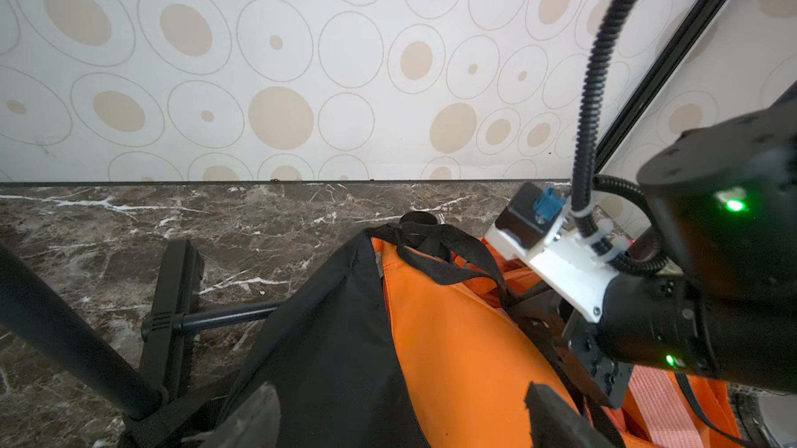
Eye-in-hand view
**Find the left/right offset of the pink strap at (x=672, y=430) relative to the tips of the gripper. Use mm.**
Approximately 252 mm to the right.

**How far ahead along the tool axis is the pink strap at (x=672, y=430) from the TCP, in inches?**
The pink strap at (x=672, y=430): 4.2 in.

